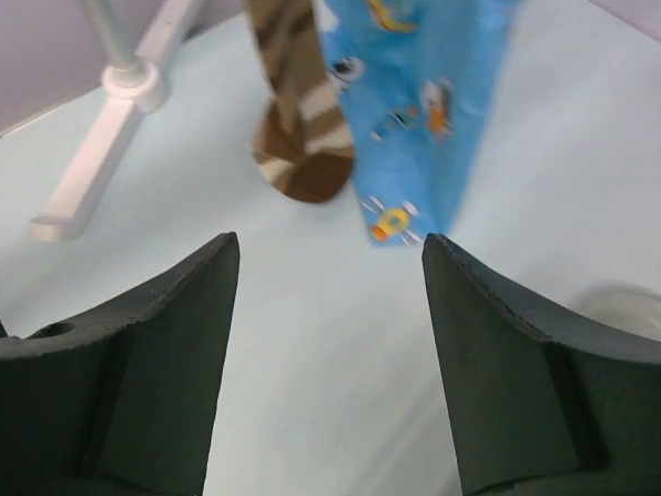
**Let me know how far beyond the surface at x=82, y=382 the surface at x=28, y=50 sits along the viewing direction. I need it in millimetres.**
376 millimeters

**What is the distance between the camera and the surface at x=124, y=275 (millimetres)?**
362 millimeters

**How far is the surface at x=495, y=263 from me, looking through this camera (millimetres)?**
388 millimeters

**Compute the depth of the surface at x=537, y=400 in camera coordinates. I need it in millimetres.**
74 millimeters

